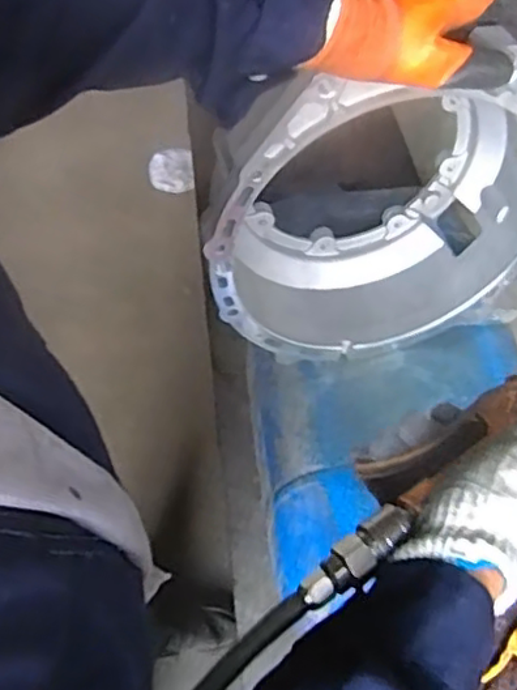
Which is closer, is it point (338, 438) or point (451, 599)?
point (451, 599)

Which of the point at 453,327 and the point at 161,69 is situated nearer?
the point at 161,69

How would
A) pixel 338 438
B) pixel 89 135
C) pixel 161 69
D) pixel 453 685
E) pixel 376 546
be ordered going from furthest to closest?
pixel 89 135, pixel 338 438, pixel 161 69, pixel 376 546, pixel 453 685

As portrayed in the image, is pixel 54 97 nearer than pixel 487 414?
Yes

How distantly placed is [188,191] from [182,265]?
28.8 centimetres

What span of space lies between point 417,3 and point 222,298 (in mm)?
286

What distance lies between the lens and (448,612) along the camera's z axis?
31.6cm

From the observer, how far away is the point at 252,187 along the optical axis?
21.24 inches

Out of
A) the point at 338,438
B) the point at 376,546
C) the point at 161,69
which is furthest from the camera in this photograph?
the point at 338,438

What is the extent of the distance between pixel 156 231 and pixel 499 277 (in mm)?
1021

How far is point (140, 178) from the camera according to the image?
185.3 cm

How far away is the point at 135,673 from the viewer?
29.3 cm

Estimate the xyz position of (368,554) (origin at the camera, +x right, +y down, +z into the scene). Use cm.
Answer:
(5.4, 10.2, 36.3)

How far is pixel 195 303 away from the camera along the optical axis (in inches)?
61.36

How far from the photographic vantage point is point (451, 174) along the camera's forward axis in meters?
0.726

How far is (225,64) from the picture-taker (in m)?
0.417

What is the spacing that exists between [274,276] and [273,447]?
0.170 meters

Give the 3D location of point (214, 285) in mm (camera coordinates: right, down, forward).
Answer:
(-35, -50, 618)

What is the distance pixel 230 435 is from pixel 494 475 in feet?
2.043

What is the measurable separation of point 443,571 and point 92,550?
0.505 feet

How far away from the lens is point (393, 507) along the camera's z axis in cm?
37.8

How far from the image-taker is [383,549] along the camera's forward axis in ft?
1.194

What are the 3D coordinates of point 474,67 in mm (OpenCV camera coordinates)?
(140, -180, 457)
